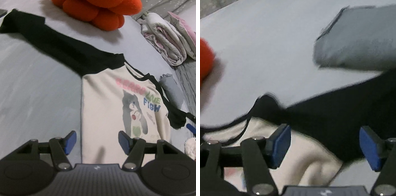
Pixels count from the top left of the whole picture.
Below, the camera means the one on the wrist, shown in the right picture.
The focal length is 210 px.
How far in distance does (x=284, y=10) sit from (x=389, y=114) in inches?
24.05

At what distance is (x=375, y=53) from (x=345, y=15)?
0.131m

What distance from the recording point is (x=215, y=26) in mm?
952

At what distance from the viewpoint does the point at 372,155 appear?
0.313 feet

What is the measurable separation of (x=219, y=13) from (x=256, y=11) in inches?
19.32

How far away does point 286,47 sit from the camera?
502 millimetres

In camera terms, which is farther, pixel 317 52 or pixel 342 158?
pixel 317 52

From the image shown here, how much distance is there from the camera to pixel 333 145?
249mm

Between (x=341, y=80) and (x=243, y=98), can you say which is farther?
(x=243, y=98)

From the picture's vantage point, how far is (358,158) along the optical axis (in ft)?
0.781

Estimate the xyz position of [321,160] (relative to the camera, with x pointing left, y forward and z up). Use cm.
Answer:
(-2.7, 23.9, -7.4)

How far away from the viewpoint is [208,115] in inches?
16.43

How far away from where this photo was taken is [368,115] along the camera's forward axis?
0.260 m

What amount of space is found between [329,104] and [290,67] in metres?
0.156

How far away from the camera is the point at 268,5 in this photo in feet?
2.847

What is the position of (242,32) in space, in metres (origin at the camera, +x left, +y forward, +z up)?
(0.209, 0.721, 0.235)

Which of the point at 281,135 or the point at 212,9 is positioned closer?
the point at 281,135
